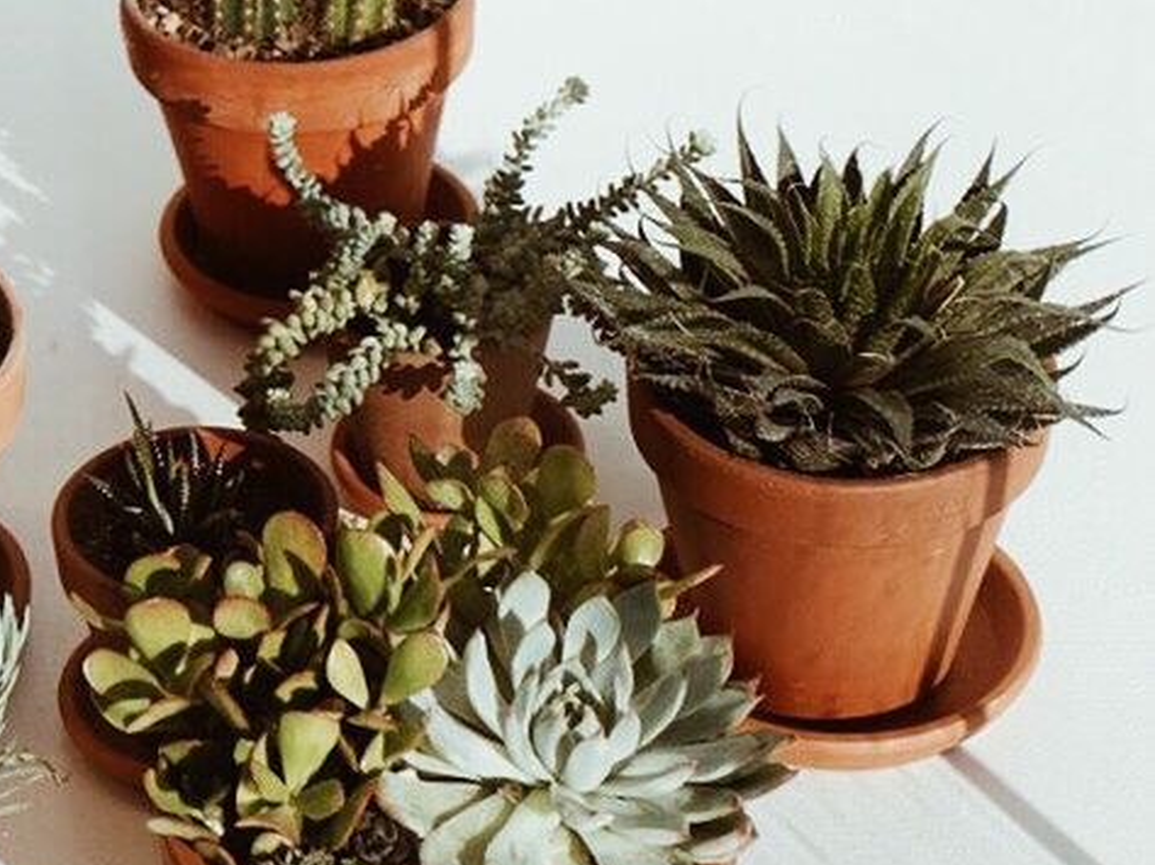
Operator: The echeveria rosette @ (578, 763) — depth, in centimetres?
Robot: About 111.7 cm from the camera.
